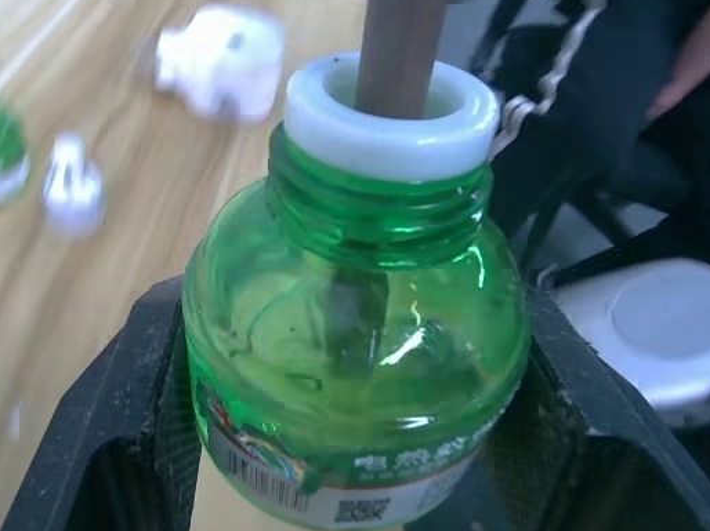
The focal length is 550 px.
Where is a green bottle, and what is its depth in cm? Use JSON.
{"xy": [350, 426], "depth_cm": 5.9}
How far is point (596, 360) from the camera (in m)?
0.07
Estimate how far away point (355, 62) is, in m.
0.07
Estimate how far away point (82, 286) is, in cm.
23.4
